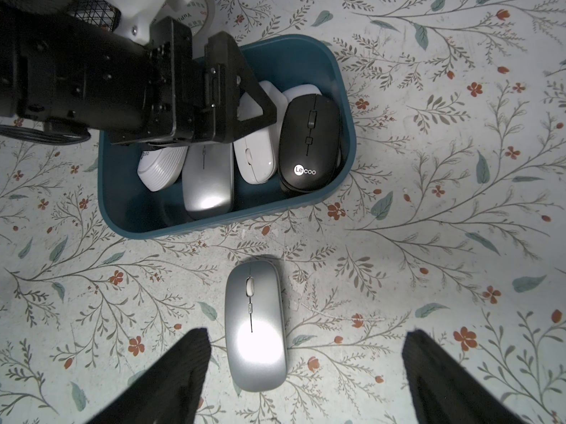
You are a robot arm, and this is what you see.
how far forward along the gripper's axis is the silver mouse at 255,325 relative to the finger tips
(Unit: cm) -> 9.0 cm more.
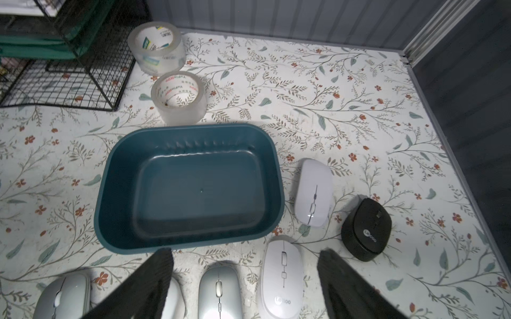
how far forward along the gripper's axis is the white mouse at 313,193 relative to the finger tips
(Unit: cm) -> 18.2 cm more.
